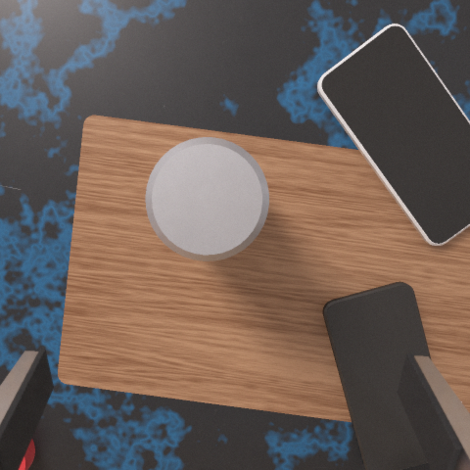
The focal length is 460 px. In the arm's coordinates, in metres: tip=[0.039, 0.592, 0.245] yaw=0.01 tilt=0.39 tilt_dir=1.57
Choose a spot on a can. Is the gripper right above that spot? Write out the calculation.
Can: pixel (207, 199)
Spot straight below the gripper: (222, 260)
Gap right in the picture ≈ -0.008 m
Gap up in the picture ≈ 0.050 m
Picture right, in the arm's axes = (cos(yaw), sin(yaw)) = (cos(0.01), sin(0.01)) = (1.000, 0.010)
Picture up, in the arm's axes = (-sin(yaw), cos(yaw)) = (-0.010, 1.000)
Move = gap right · picture right + gap up · picture up = -0.008 · (1.000, 0.010) + 0.050 · (-0.010, 1.000) = (-0.009, 0.050) m
New position = tip + move = (0.039, 0.592) + (-0.009, 0.050) = (0.030, 0.642) m
Distance to move = √((-0.009)² + 0.050²) = 0.051 m
Lined up (within 0.02 m)? 0.051 ≥ 0.02, so no
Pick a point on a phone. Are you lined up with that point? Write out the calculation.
Phone: pixel (375, 369)
Spot straight below the gripper: (222, 260)
Gap right in the picture ≈ 0.122 m
Gap up in the picture ≈ -0.086 m
Picture right, in the arm's axes = (cos(yaw), sin(yaw)) = (cos(0.01), sin(0.01)) = (1.000, 0.010)
Picture up, in the arm's axes = (-sin(yaw), cos(yaw)) = (-0.010, 1.000)
Move = gap right · picture right + gap up · picture up = 0.122 · (1.000, 0.010) + (-0.086) · (-0.010, 1.000) = (0.123, -0.085) m
New position = tip + move = (0.039, 0.592) + (0.123, -0.085) = (0.162, 0.507) m
Distance to move = √(0.123² + (-0.085)²) = 0.150 m
Lined up (within 0.02 m)? 0.150 ≥ 0.02, so no
